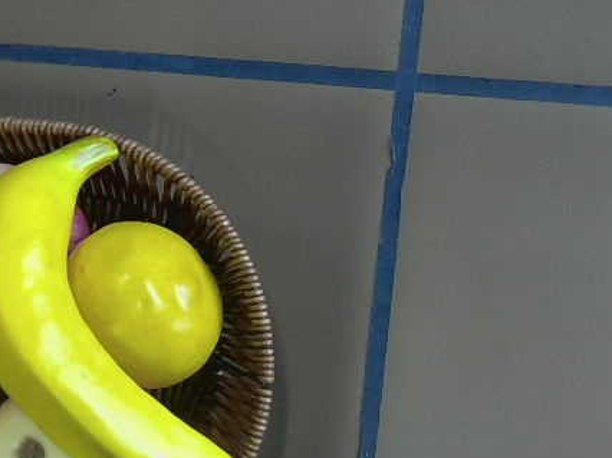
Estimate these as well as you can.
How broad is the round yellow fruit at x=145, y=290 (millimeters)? 56
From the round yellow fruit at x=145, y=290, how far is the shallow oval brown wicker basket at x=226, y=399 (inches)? 3
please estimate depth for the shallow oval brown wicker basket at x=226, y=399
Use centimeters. 33
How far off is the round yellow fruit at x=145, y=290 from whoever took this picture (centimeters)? 28
